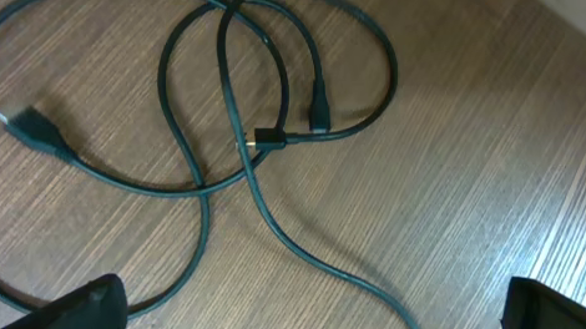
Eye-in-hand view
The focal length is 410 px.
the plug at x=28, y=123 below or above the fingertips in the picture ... Above.
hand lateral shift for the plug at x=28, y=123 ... Left: 0.20 metres.
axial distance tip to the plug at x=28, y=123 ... 0.18 metres.
